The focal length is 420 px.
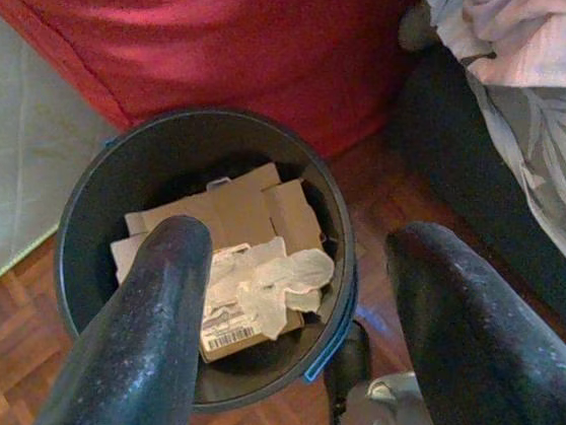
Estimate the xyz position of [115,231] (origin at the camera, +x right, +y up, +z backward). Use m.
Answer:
(-0.194, -0.022, -0.465)

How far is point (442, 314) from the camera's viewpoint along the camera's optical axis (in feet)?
0.251

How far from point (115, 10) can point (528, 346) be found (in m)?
0.324

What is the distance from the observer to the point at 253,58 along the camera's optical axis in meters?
0.409

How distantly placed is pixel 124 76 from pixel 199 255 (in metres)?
0.325

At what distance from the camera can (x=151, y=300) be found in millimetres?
65

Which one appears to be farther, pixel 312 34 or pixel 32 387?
pixel 32 387

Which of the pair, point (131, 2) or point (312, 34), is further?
point (312, 34)

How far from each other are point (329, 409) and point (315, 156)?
0.403 meters

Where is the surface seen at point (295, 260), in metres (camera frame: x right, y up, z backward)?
(0.014, -0.056, -0.477)

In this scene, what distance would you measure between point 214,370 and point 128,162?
24.4 centimetres

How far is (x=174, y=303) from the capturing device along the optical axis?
2.63 inches

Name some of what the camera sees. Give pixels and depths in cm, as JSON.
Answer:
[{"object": "black paper-filled wastebasket", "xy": [96, 187], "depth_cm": 41.7}]

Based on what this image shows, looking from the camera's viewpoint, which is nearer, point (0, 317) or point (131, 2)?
point (131, 2)

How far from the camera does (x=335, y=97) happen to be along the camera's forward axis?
0.548m

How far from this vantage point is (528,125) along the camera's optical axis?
0.381 metres

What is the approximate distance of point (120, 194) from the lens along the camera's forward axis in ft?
1.485

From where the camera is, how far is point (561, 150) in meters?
0.365
